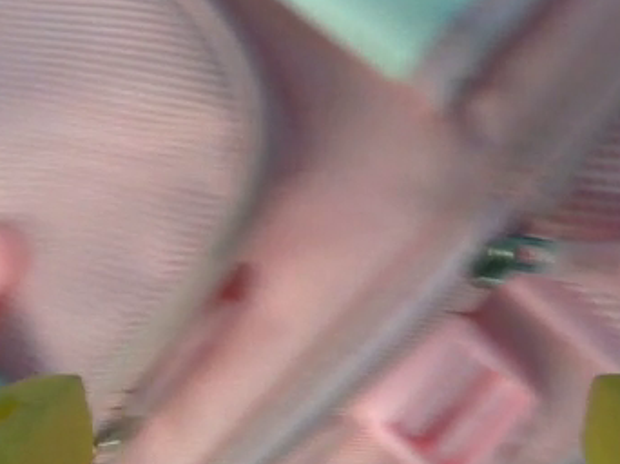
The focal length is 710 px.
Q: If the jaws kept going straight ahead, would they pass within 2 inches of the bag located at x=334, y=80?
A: yep
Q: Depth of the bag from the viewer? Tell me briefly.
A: Roughly 5.8 inches.
